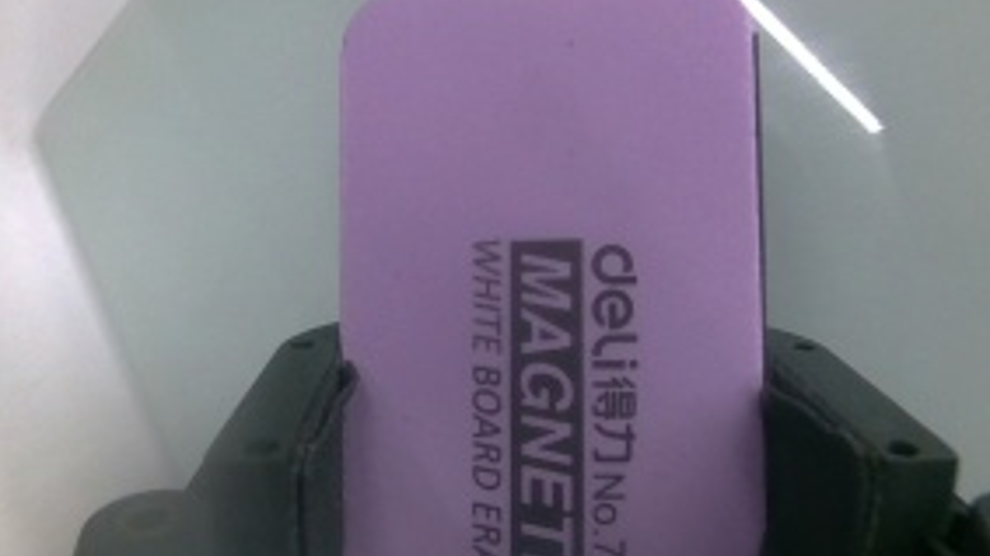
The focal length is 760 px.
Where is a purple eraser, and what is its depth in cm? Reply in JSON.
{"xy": [554, 323], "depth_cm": 8.4}
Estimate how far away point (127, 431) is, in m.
0.166
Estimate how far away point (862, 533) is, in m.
0.070
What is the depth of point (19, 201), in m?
0.185
